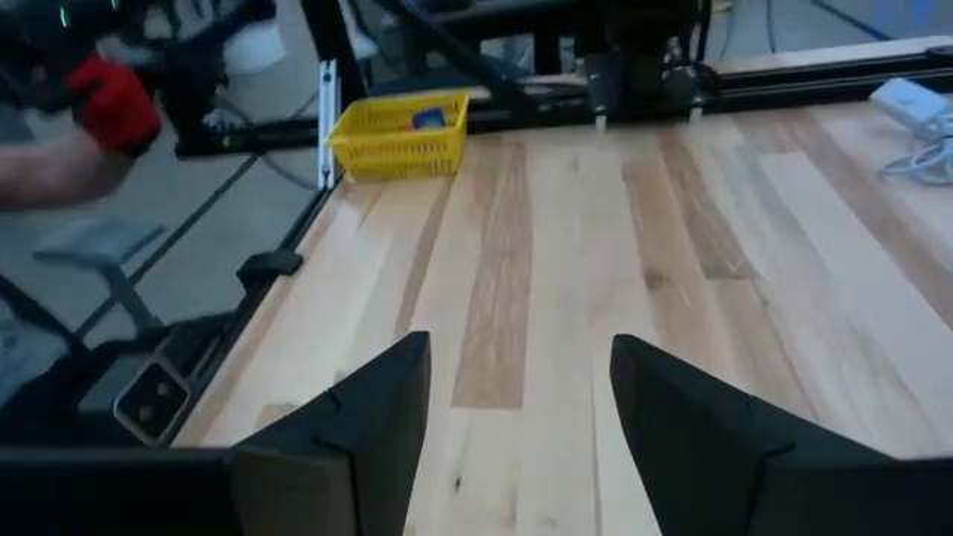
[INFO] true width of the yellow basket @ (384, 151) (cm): 15.0
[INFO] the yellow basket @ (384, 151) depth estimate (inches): 20.7
